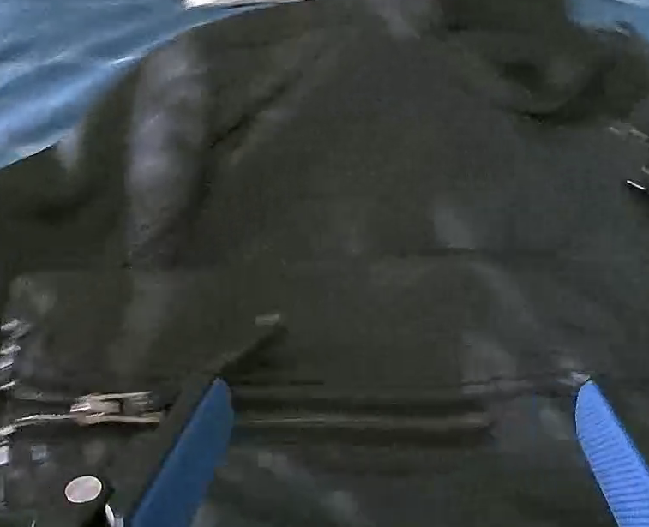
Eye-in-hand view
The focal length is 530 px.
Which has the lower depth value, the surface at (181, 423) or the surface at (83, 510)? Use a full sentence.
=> Between the surface at (181, 423) and the surface at (83, 510), the lens is nearest to the surface at (83, 510).
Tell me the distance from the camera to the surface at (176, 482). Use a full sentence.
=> The camera sees the surface at (176, 482) at a depth of 8.2 centimetres.
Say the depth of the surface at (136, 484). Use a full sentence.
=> The surface at (136, 484) appears at a camera distance of 7.3 centimetres.
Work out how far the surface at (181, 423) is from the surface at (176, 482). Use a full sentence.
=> Between the surface at (181, 423) and the surface at (176, 482), the distance is 1.1 centimetres.
